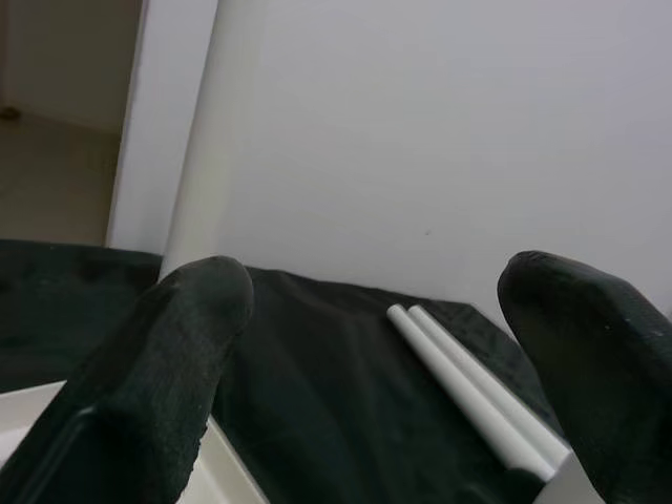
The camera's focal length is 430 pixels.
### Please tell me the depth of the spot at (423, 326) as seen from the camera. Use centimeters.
It's 69.8 centimeters away.

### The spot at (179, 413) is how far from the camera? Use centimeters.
Estimated at 6.6 centimeters.

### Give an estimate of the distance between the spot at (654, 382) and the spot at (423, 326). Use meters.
It's about 0.652 meters.

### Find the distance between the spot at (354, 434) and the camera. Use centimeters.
Approximately 46.1 centimeters.

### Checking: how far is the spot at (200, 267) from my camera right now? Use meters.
The camera is 0.088 meters from the spot at (200, 267).

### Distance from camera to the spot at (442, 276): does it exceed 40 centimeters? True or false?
true

